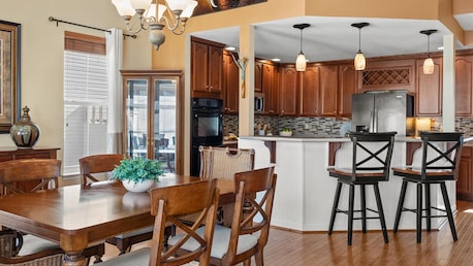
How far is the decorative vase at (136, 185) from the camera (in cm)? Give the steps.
Edge pixels: (121, 182), (155, 182)
Real size: about 21.8 cm
Apparent size = 155 - 121 = 34 px
Focal length: about 440 px
Depth = focal length * real size / apparent size = 440 * 21.8 / 34 = 282.1 cm
